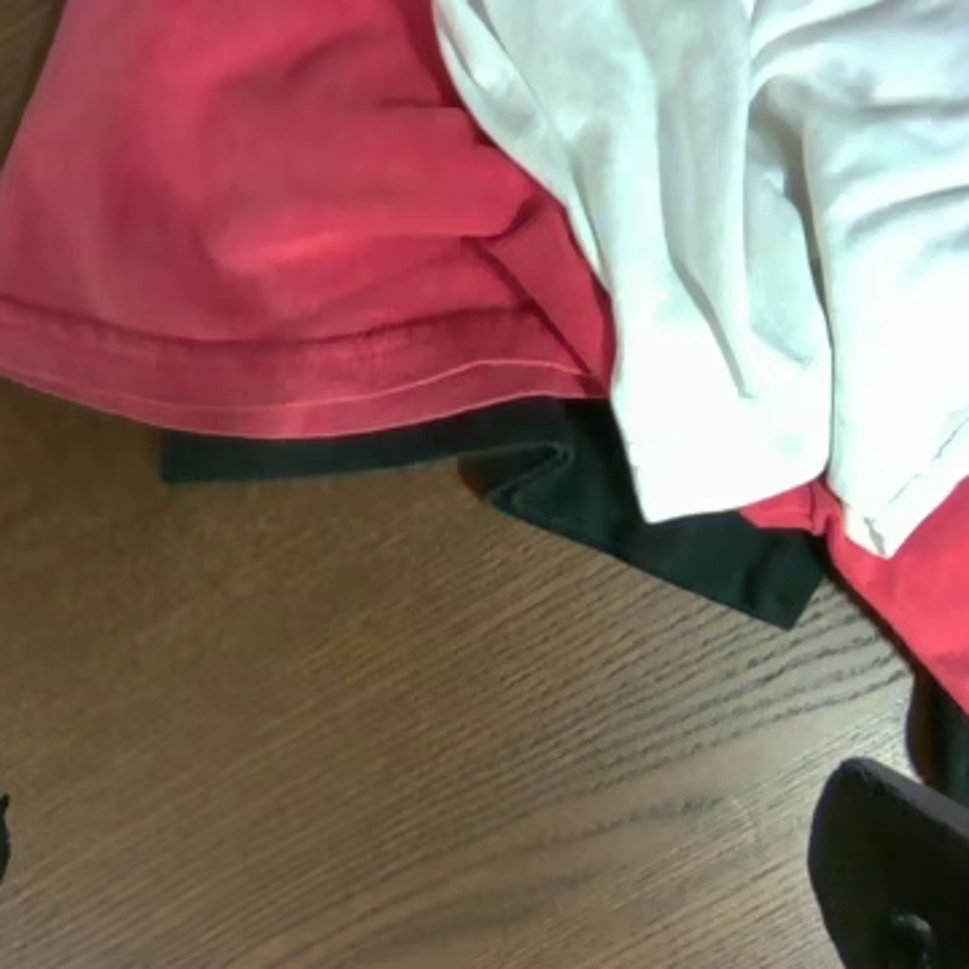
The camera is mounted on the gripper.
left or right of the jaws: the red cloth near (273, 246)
left

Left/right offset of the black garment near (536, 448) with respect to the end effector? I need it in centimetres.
2.8 cm to the right

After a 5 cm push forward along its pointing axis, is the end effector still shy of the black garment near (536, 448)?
yes

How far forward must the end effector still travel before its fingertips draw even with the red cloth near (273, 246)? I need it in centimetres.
12.4 cm

